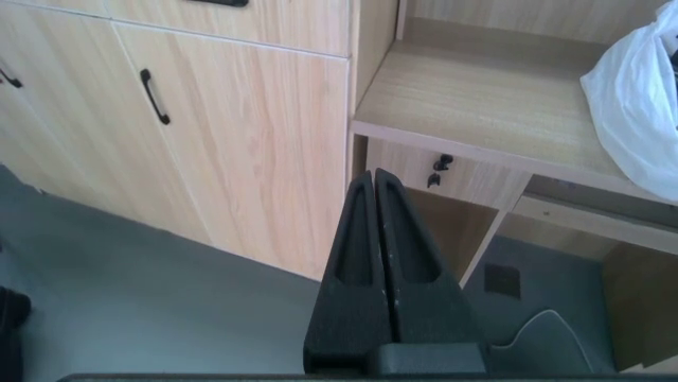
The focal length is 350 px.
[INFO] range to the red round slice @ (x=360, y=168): not in frame
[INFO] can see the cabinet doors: yes
